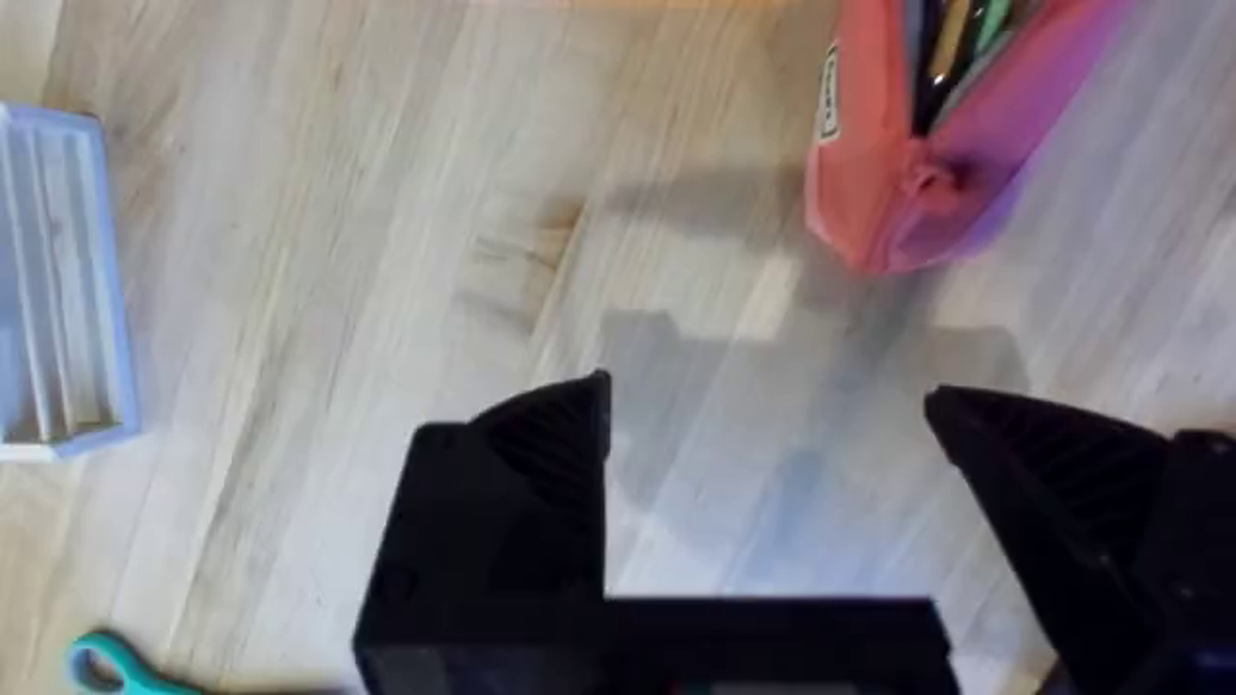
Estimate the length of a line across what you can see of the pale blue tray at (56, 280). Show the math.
Actual size ≈ 18.4 cm
Opposite edges: (69, 112), (69, 454)
Size in pixels = 454 − 112 = 342 px
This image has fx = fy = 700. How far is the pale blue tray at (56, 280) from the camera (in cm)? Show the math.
Depth = focal length × actual size / size in pixels = 700 × 18.4 / 342 = 37.7 cm
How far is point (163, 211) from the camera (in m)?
0.395
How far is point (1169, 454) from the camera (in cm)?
15.3
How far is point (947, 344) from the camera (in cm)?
31.6
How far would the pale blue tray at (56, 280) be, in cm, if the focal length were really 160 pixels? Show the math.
Depth = focal length × actual size / size in pixels = 160 × 18.4 / 342 = 8.6 cm
